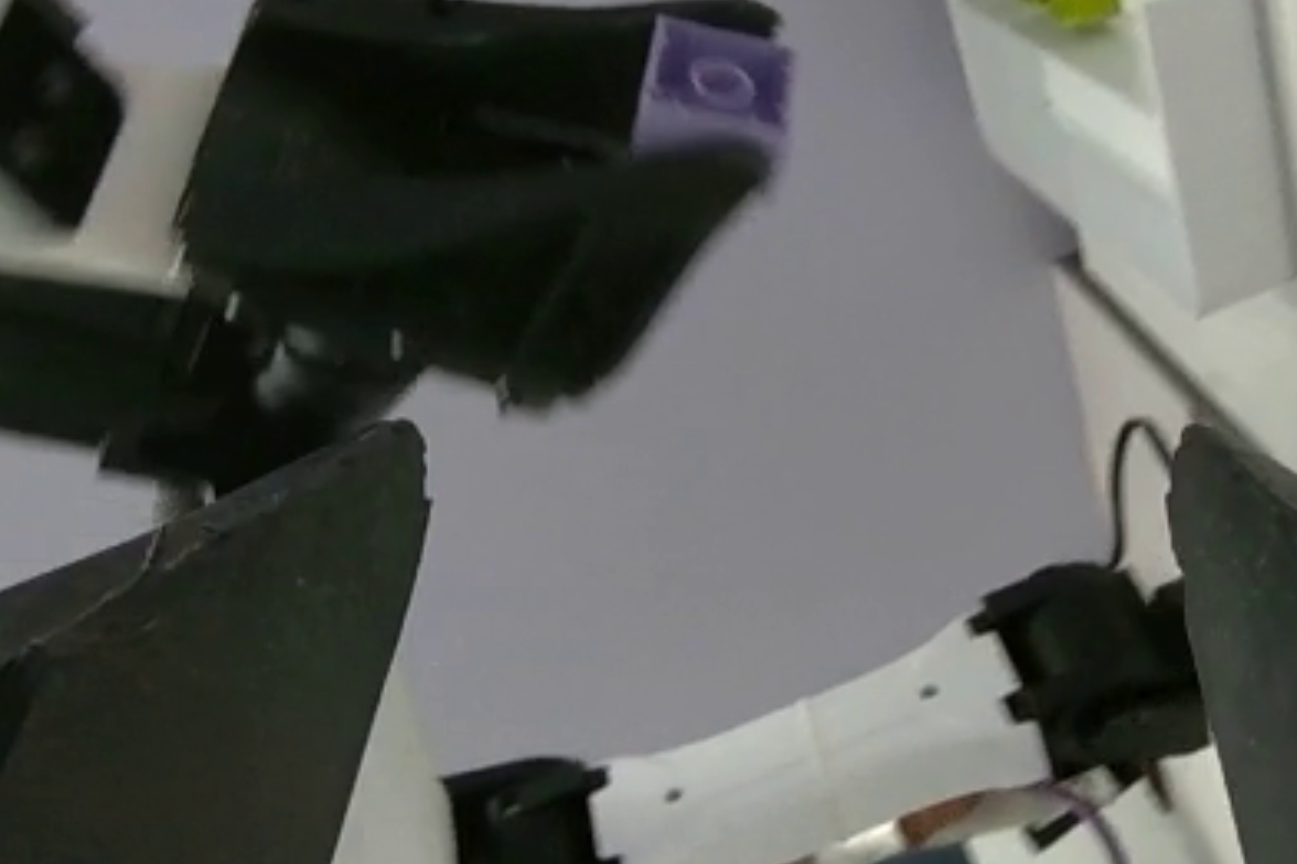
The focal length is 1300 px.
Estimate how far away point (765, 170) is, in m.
0.28
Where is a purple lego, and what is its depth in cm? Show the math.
Position in the image: (716, 81)
Edge pixels: (646, 82), (786, 109)
Span in the image = √((786 − 646)² + (109 − 82)²) = 143 px
Real span ≈ 3.1 cm
Depth = focal length × real span / span in the image = 1300 × 3.1 / 143 = 28.2 cm
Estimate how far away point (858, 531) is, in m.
0.91
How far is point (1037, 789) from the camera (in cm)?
59.5
